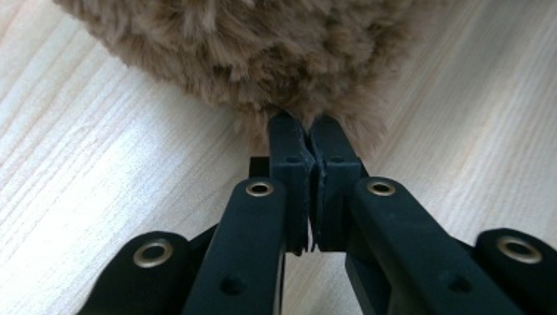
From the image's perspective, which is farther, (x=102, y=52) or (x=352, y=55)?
(x=102, y=52)

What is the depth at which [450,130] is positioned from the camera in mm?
128

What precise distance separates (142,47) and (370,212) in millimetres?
78

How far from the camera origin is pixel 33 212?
0.386 feet

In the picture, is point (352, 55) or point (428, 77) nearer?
point (352, 55)

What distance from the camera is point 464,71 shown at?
13.7 cm

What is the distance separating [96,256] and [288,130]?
0.081m

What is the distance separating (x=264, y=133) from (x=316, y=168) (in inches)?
1.14

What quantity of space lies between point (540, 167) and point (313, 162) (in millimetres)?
101

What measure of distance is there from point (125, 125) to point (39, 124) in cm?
3.5

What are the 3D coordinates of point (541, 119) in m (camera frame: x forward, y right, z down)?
(0.130, 0.109, -0.016)

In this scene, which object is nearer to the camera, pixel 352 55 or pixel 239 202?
pixel 239 202

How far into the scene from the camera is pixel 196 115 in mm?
129

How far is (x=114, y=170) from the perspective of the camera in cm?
12.2

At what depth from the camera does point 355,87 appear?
0.111 meters

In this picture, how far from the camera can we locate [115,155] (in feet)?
0.408

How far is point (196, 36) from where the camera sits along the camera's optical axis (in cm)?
8.4

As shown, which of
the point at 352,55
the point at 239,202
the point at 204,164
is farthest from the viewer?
the point at 204,164

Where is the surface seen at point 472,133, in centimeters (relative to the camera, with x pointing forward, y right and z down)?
(12.8, 7.9, -1.0)

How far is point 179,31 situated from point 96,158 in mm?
68

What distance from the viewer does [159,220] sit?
0.117 metres

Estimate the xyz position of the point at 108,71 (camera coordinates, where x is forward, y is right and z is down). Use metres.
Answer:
(0.136, -0.072, -0.037)

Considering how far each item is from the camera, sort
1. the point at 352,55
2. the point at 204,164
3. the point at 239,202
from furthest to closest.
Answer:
the point at 204,164
the point at 352,55
the point at 239,202
